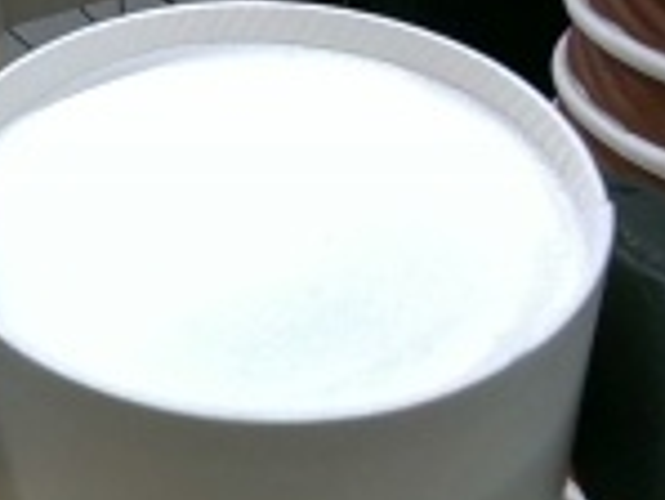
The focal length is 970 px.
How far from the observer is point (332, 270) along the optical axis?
8.2 centimetres

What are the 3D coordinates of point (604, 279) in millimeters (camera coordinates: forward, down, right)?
(82, 2, 21)

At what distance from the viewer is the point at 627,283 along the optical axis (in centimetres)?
8.8

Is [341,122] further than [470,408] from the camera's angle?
Yes

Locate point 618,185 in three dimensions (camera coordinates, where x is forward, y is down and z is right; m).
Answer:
(0.100, -0.007, 0.027)

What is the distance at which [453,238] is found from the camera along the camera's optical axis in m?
0.086

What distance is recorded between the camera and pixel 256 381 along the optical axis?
74mm

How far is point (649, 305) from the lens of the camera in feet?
0.281

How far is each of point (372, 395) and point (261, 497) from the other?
0.011 meters

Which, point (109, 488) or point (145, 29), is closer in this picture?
point (109, 488)

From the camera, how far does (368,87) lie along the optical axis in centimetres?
10.1

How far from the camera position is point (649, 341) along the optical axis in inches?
3.39

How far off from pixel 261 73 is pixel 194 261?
0.030 meters

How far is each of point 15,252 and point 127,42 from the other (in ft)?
0.104

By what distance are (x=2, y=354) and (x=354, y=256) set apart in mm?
30

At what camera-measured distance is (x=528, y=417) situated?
7.8 centimetres

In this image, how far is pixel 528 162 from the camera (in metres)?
0.093

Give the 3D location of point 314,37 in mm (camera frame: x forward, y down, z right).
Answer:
(109, -24, -2)

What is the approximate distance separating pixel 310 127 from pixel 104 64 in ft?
0.077

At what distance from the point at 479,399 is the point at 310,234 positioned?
2.1cm
